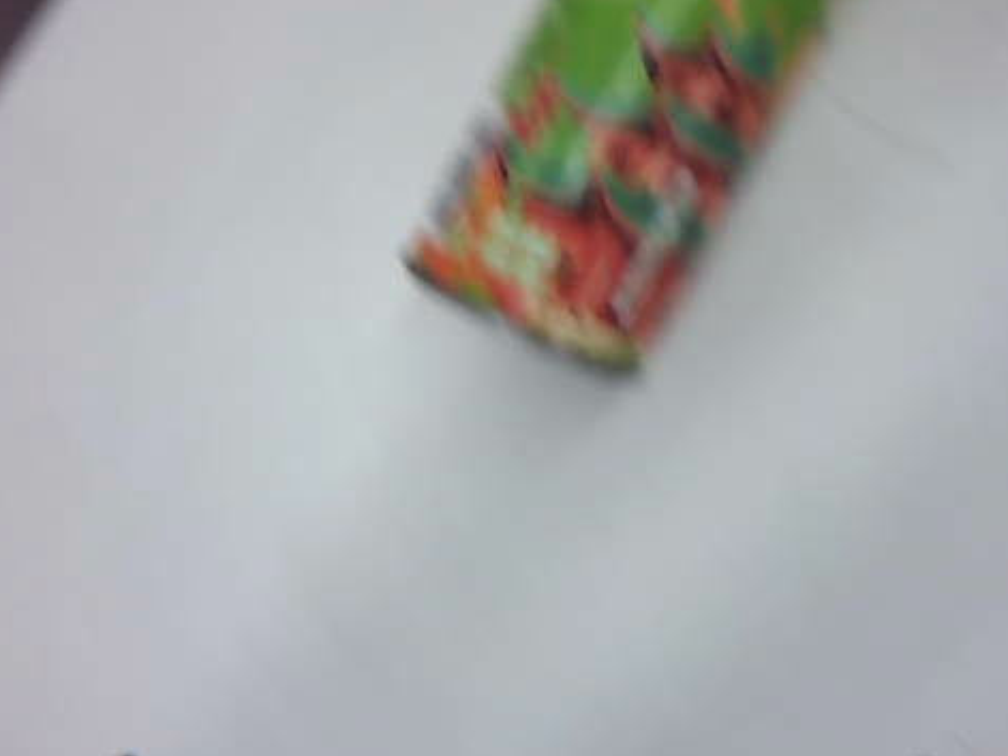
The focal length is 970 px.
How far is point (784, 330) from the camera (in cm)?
26.8
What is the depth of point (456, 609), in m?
0.29
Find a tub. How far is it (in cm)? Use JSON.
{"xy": [636, 129], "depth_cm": 20.5}
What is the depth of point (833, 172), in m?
0.26
